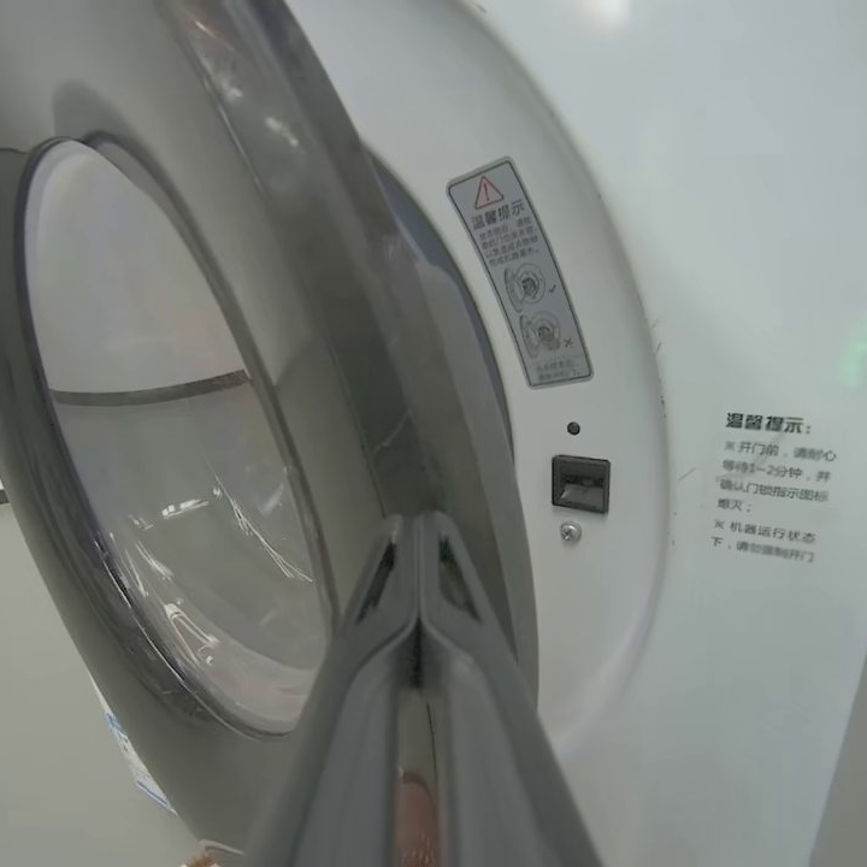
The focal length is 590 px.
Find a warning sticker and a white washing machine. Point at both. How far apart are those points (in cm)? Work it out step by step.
Warning sticker: pixel (490, 200), depth ≈ 21.5 cm
White washing machine: pixel (603, 314), depth ≈ 21.3 cm
Offset in the image plane ≈ 5.9 cm
Depth offset = 21.5 - 21.3 = 0.2 cm
Distance = √(offset in the image plane² + depth offset²) = √(5.9² + 0.2²) = 5.9 cm
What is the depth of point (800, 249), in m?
0.16
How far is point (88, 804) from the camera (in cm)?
72.4
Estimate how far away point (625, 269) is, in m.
0.20
